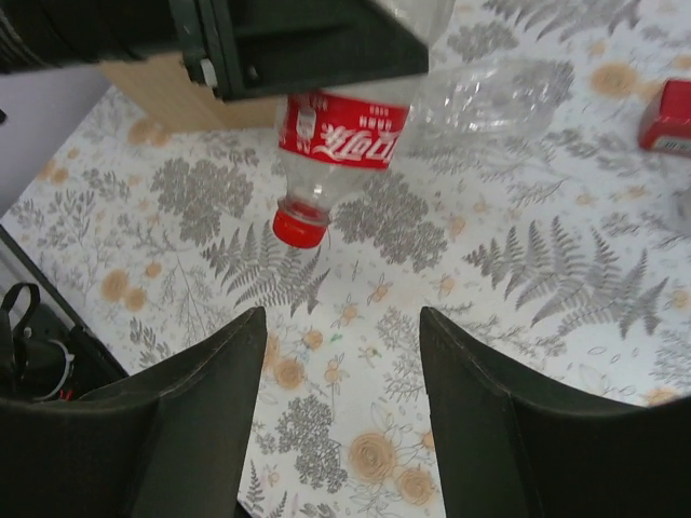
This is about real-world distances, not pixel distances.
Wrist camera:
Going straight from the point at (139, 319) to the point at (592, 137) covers 19.7 in.
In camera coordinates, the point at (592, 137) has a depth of 15.2 in.
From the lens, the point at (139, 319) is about 18.7 in away.
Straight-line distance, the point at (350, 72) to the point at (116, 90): 23.3 in.
